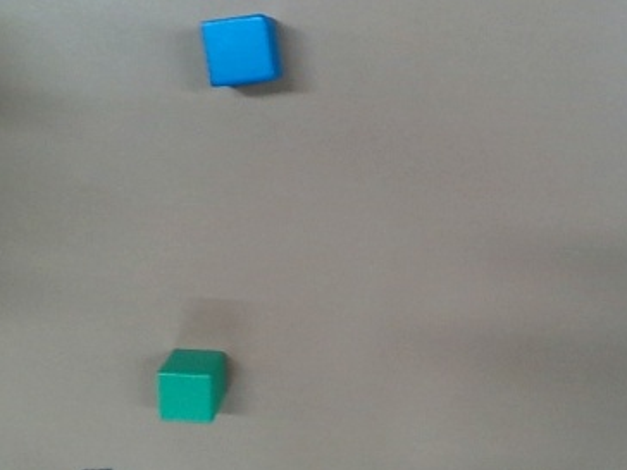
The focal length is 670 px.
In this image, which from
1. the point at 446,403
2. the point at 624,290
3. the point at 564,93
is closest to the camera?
the point at 564,93

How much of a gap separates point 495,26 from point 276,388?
15.09 inches

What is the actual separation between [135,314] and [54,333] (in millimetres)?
83

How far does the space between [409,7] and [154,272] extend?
325 millimetres

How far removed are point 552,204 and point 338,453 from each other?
12.56 inches

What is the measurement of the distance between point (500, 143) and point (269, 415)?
1.112 ft

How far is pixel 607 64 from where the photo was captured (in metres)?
0.536

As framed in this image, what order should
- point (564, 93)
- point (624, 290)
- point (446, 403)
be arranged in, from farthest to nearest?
1. point (446, 403)
2. point (624, 290)
3. point (564, 93)

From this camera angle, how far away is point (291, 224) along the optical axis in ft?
1.967

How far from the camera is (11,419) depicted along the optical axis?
0.683 meters

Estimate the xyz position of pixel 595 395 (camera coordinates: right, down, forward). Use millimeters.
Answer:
(270, 154, 616)

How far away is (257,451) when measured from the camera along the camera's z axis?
66.7 cm

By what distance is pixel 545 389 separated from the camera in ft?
2.032

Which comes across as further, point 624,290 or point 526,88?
point 624,290

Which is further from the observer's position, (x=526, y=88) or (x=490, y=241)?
(x=490, y=241)

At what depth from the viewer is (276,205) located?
596mm

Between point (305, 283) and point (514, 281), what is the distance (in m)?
0.190

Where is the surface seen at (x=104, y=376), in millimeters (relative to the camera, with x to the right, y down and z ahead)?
(-202, 138, 660)

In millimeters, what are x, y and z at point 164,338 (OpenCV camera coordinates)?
(-140, 98, 642)

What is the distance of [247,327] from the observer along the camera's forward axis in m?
0.631

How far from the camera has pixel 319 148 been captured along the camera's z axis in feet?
1.900

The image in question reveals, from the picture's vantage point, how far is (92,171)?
60.5 centimetres

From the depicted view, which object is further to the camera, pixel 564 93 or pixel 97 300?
pixel 97 300
